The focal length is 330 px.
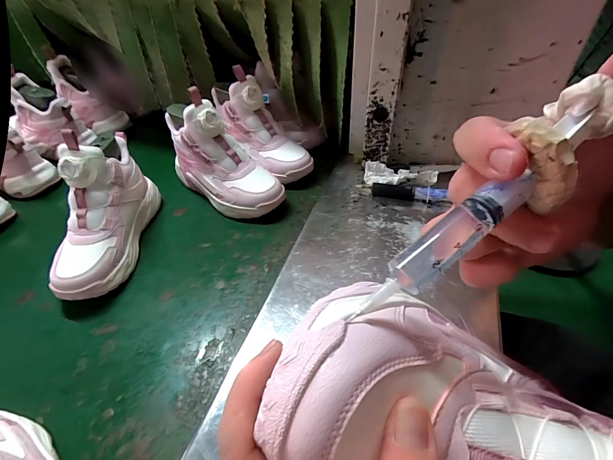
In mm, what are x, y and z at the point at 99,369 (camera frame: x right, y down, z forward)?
(-219, 148, 346)

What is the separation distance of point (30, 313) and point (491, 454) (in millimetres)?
486

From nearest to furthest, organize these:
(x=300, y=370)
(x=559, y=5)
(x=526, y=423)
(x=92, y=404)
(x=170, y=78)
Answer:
(x=300, y=370)
(x=526, y=423)
(x=92, y=404)
(x=559, y=5)
(x=170, y=78)

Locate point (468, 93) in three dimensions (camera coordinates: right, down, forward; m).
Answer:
(0.221, -0.186, 0.444)

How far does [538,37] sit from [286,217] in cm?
39.2

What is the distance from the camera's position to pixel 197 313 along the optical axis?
0.387 meters

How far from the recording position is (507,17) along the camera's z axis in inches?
15.37

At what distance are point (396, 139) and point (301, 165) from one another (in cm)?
16.0

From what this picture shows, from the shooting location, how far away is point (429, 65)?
17.24 inches

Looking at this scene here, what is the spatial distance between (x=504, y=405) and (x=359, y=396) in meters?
0.073

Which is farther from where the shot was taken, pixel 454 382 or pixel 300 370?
pixel 454 382

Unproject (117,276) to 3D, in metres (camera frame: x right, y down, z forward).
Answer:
(-0.239, 0.059, 0.414)

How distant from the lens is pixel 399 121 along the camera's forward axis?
50.7cm

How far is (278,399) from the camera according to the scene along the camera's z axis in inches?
4.43

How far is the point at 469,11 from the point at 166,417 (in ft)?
1.807

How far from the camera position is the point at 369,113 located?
0.471m

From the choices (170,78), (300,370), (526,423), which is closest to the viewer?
(300,370)

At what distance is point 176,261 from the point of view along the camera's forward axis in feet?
1.485

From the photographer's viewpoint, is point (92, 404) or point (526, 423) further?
point (92, 404)

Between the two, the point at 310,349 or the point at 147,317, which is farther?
the point at 147,317

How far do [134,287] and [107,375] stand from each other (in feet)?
0.371

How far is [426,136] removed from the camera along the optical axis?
19.99 inches

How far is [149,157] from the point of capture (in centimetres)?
66.1
